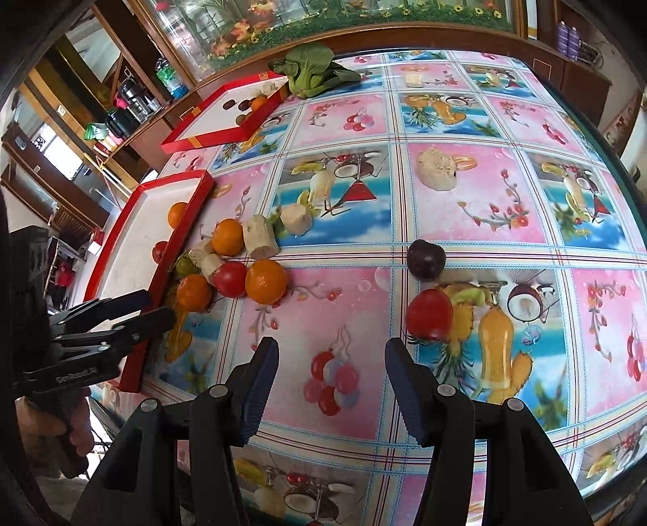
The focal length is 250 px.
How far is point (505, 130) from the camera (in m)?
0.214
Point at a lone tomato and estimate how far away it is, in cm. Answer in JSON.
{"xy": [430, 314], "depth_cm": 14.1}
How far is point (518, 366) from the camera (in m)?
0.129
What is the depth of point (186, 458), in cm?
15.8
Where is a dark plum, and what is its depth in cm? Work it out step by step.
Location: (426, 259)
Edge pixels: (418, 280), (431, 243)
Size in pixels = √((431 - 418)² + (280 - 243)²) = 39 px
Physical size ≈ 2.7 cm
Depth = focal length × physical size / size in pixels = 250 × 2.7 / 39 = 17.3 cm
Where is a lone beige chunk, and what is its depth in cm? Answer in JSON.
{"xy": [439, 168], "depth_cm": 18.2}
